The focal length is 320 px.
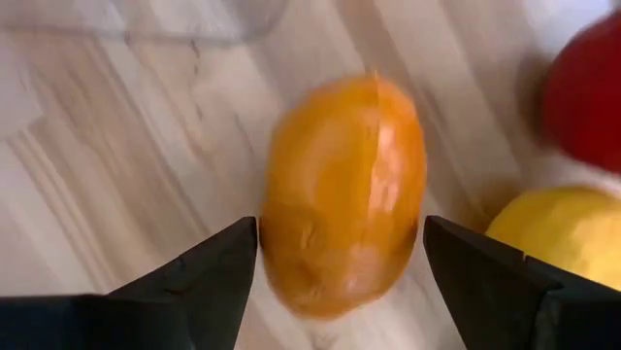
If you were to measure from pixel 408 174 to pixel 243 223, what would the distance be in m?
0.054

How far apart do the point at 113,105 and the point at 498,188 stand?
19.0cm

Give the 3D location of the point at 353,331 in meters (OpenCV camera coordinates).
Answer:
(0.020, 0.079, 0.162)

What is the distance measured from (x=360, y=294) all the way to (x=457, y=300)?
0.091ft

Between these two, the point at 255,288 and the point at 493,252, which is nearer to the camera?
the point at 493,252

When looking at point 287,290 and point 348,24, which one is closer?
point 287,290

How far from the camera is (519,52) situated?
0.150 meters

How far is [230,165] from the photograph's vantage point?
15.1 centimetres

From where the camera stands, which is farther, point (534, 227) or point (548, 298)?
point (534, 227)

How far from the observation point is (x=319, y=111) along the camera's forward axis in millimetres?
96

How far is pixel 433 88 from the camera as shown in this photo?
150 mm

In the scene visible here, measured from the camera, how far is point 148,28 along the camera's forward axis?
143mm

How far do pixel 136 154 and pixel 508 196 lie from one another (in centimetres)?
18.3

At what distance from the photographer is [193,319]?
2.45 inches

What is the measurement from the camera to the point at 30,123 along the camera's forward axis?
14.5 cm

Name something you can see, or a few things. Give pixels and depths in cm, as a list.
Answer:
- smooth orange oval fruit (342, 194): 9.1 cm

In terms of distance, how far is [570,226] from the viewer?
4.58 inches

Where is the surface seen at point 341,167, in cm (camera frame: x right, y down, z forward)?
(0.7, -0.3, 9.1)
